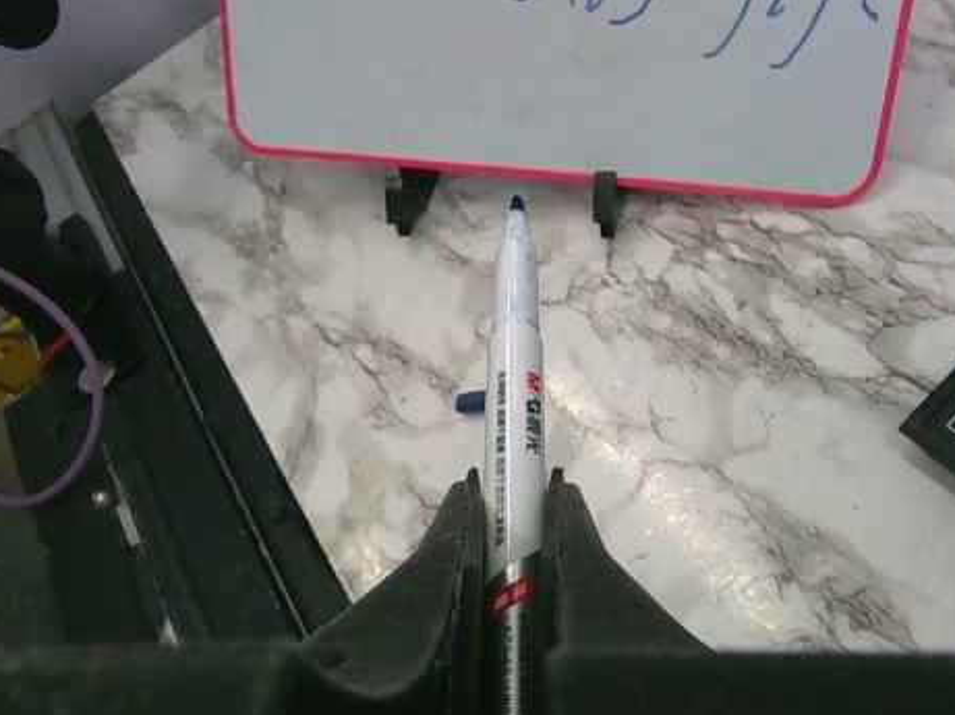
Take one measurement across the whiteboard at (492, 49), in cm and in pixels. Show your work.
Actual span ≈ 41.3 cm
Edge pixels: (226, 49), (902, 49)
Span in the image = 902 - 226 = 676 px
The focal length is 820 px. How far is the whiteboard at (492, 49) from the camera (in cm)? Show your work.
Distance from the camera = focal length · actual span / span in the image = 820 · 41.3 / 676 = 50.1 cm
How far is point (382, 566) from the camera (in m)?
0.449
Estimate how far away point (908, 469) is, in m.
0.395
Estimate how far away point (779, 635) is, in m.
0.376
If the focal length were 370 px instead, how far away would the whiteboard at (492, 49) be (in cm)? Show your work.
Distance from the camera = focal length · actual span / span in the image = 370 · 41.3 / 676 = 22.6 cm
